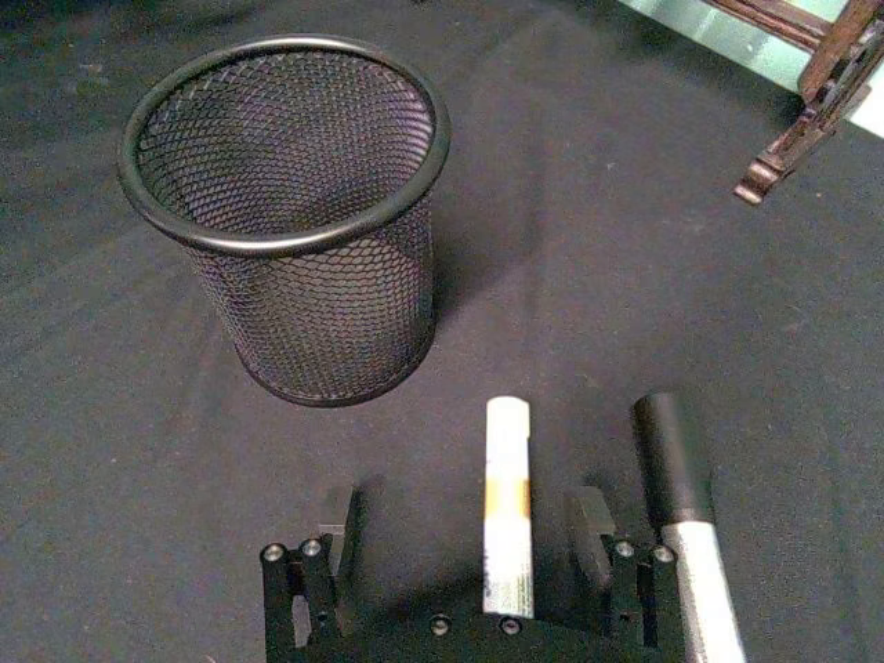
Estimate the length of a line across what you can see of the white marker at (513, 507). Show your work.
Real size ≈ 1.5 cm
Edge pixels: (484, 507), (529, 507)
Apparent size = 529 − 484 = 45 px
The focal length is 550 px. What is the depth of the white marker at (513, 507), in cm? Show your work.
Depth = focal length × real size / apparent size = 550 × 1.5 / 45 = 18.3 cm
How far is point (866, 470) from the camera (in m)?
0.196
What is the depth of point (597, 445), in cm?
19.9
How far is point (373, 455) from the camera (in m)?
0.196
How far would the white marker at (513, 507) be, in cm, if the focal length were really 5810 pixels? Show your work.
Depth = focal length × real size / apparent size = 5810 × 1.5 / 45 = 193.7 cm
